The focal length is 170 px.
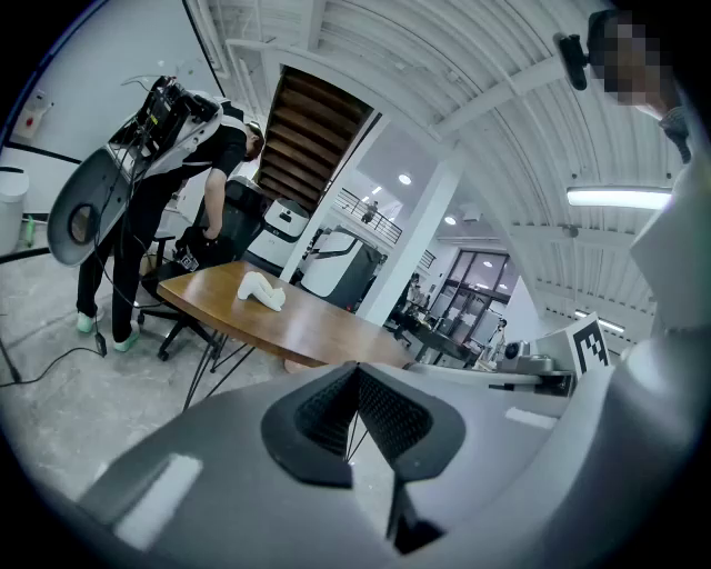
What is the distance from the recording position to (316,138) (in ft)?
6.521

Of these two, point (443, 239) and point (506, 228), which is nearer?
point (506, 228)

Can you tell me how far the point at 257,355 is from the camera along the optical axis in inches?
47.74

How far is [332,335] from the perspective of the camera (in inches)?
24.20

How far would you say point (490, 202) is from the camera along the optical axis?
1.756m

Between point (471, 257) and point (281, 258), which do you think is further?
point (471, 257)

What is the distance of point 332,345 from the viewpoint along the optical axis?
1.755 feet

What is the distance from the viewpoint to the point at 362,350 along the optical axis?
61.8 cm

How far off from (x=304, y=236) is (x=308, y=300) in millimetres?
892

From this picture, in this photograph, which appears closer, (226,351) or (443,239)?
(226,351)

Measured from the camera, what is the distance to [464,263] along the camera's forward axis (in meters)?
6.439

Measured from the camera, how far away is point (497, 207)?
1.813 metres

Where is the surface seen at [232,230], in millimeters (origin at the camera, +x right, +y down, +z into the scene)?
(-899, -382, 1042)

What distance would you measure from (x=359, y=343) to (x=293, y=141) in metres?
2.876

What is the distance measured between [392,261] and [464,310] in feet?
21.039

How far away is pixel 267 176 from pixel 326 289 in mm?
2756

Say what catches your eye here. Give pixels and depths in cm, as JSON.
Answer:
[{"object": "soap", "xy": [261, 291], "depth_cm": 49.0}]

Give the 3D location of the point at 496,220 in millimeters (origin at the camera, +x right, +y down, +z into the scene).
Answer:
(2091, -925, 1982)
